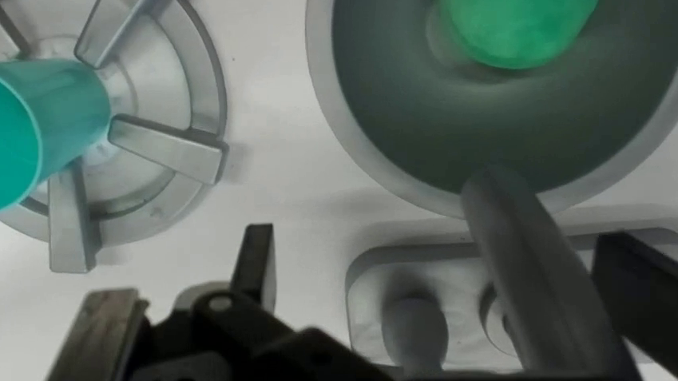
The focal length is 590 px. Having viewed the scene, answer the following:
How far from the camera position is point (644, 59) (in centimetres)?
27.0

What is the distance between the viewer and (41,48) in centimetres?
25.1

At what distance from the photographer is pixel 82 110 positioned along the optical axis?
22.1 cm

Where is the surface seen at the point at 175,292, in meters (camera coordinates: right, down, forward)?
(-0.085, 0.053, 0.305)

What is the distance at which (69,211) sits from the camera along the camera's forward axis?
0.832ft

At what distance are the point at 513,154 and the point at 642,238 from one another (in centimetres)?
7.4

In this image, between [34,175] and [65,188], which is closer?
[34,175]

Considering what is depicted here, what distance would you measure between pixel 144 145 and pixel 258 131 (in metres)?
0.053

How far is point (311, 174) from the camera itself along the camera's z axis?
11.21 inches

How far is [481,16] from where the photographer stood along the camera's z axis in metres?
0.277

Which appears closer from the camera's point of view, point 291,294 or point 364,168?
point 364,168

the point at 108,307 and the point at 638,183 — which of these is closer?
the point at 108,307

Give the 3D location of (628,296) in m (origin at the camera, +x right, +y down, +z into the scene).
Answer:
(0.070, 0.026, 0.144)

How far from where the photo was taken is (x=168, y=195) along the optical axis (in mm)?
267

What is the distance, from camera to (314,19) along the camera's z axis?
0.259 m

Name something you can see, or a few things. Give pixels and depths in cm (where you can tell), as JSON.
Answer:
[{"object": "teal cup", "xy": [0, 132], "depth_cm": 21.1}, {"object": "silver-grey tap nozzle", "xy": [534, 271]}, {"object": "burner", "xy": [202, 65], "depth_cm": 25.4}]

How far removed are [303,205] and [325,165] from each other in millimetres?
23
